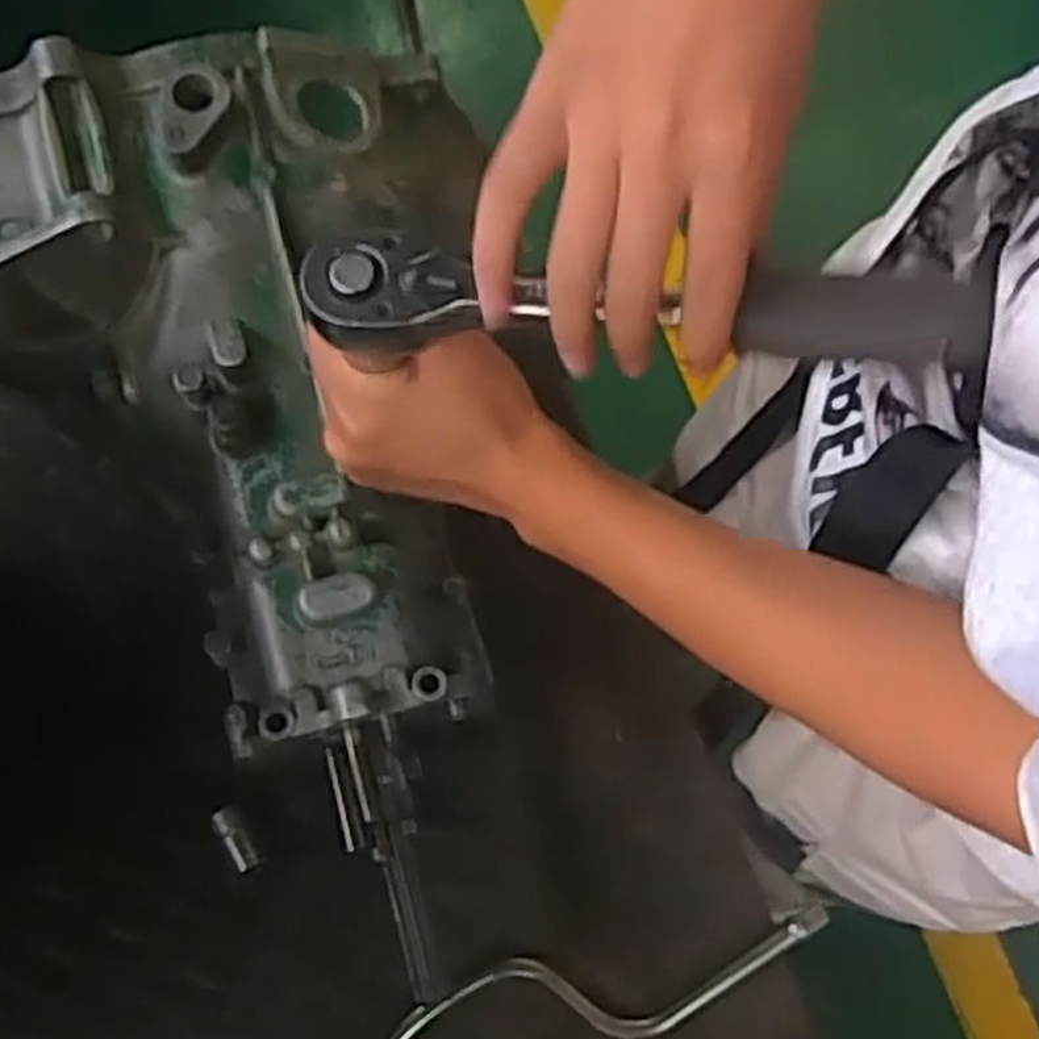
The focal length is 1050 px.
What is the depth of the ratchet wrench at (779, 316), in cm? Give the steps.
Opposite edges: (300, 299), (993, 308)
True size across the view ≈ 23.6 cm
Size in pixels = √((993 - 300)² + (308 - 299)²) = 693 px
Distance from the camera = focal length × true size / size in pixels = 1050 × 23.6 / 693 = 35.8 cm
